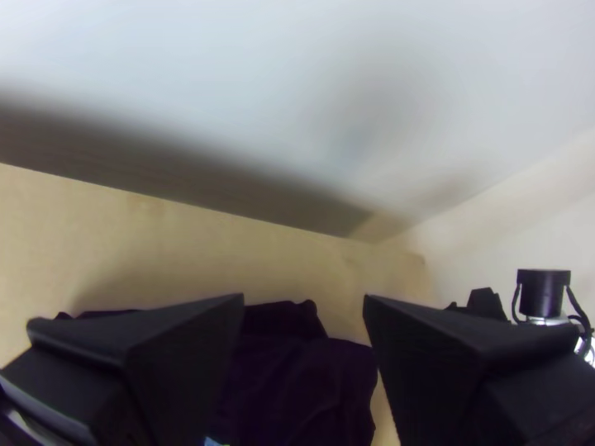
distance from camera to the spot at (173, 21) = 25.6 centimeters.
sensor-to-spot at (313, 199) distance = 71.2 centimeters.
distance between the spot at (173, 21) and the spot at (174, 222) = 24.5 centimeters.
